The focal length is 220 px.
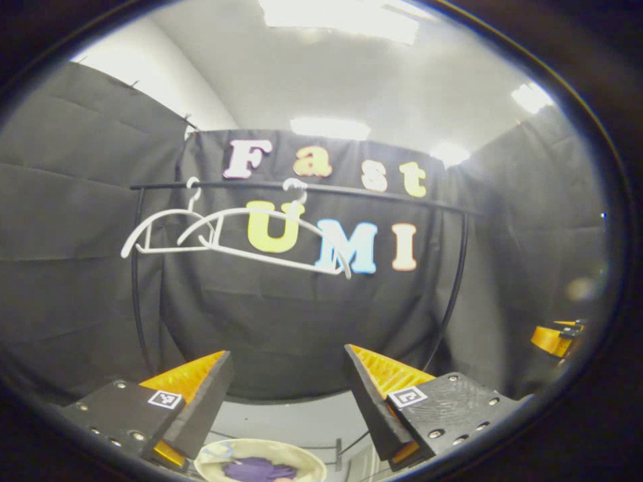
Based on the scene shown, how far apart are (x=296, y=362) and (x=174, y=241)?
106.8 cm

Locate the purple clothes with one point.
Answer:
[252, 470]

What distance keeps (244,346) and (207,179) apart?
1195mm

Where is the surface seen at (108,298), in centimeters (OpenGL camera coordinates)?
(-99.9, -32.1, -60.1)

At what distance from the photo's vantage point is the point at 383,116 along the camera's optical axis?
2.666 metres

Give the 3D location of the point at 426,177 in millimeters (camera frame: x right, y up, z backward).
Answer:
(694, 457, -1212)

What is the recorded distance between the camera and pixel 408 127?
272.0 centimetres

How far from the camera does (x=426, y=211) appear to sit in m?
1.226

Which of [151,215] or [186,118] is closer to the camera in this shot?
[151,215]

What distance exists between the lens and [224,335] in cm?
99.5

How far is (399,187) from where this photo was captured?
1194 mm

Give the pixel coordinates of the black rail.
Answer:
(321, 189)

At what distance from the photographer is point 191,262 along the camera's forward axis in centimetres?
103.6

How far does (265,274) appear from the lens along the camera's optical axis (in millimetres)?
1117

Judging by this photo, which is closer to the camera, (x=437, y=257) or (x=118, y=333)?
(x=118, y=333)

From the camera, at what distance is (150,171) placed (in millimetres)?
925

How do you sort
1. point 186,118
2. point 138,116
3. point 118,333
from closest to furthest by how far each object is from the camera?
point 118,333 → point 138,116 → point 186,118

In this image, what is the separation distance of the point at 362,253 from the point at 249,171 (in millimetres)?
923

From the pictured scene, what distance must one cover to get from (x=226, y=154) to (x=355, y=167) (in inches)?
34.55
